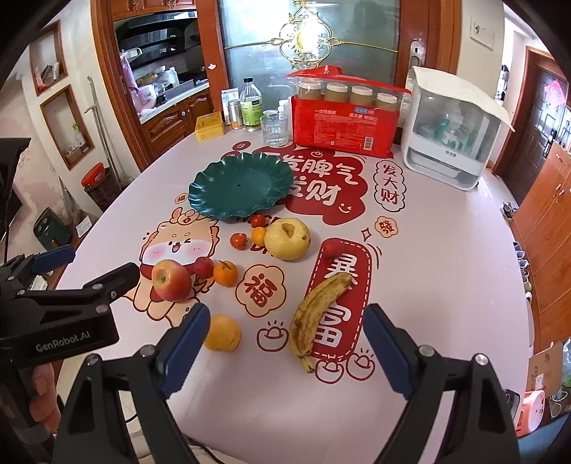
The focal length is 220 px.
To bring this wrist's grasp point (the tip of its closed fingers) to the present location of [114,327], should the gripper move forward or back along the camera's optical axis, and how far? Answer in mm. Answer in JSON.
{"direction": "back", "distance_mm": 52}

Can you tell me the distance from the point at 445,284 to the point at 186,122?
1923 millimetres

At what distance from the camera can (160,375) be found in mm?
65

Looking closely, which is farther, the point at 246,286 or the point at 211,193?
the point at 211,193

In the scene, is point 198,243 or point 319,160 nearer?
point 198,243

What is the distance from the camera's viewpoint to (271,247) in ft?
1.079

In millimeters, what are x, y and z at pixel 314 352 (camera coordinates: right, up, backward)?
(39, -147, -273)

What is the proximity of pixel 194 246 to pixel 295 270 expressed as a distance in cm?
19.8

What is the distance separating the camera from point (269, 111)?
2.104 feet

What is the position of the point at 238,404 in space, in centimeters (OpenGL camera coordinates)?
(-6.4, -21.3, -23.1)

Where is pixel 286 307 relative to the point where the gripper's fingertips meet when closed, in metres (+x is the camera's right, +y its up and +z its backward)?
(-0.001, -0.055, -0.187)

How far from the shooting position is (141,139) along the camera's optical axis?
106.0cm

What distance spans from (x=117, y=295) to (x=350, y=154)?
617 millimetres

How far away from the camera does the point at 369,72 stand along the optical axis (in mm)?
494

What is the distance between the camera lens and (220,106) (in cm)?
73.3

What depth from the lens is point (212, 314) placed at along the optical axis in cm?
31.2

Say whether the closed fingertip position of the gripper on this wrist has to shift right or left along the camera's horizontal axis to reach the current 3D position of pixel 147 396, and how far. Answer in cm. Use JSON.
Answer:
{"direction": "left", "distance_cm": 5.0}

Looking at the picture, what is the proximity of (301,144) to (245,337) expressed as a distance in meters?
0.531

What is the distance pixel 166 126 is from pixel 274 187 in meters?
1.419

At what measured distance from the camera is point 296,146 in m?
0.598

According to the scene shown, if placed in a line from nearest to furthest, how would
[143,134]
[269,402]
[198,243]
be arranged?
[269,402]
[198,243]
[143,134]

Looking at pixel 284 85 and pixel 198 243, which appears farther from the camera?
pixel 284 85

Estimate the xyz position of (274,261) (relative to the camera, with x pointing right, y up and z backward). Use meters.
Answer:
(-0.020, -0.026, -0.365)

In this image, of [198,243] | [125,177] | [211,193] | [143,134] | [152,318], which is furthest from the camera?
[125,177]

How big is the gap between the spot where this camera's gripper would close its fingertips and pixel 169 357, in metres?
0.076

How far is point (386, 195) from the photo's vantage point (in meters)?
0.456

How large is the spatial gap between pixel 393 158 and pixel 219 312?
600 millimetres
